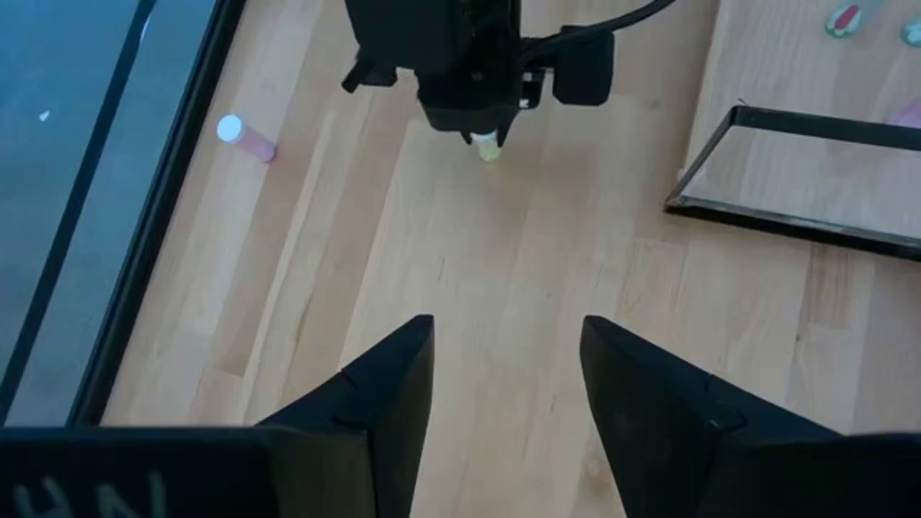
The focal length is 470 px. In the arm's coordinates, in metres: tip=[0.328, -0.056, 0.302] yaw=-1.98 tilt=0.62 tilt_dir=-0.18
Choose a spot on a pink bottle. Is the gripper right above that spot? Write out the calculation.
Pink bottle: at (235, 131)
Going straight down, the gripper lands at: (534, 373)
Error right in the image: about -0.271 m
Error up in the image: about 0.223 m
Image right, in the arm's axes = (cos(yaw), sin(yaw)) = (cos(-1.98), sin(-1.98)) = (-0.398, -0.917)
Image up, in the arm's axes = (-sin(yaw), cos(yaw)) = (0.917, -0.398)
Move = error right * image right + error up * image up = -0.271 * (-0.398, -0.917) + 0.223 * (0.917, -0.398) = (0.312, 0.160) m
Target = tip + move = (0.328, -0.056) + (0.312, 0.160) = (0.640, 0.104) m
Length of the move = sqrt(0.312^2 + 0.160^2) = 0.351 m
Lined up (within 0.02 m)? 0.351 >= 0.02, so no
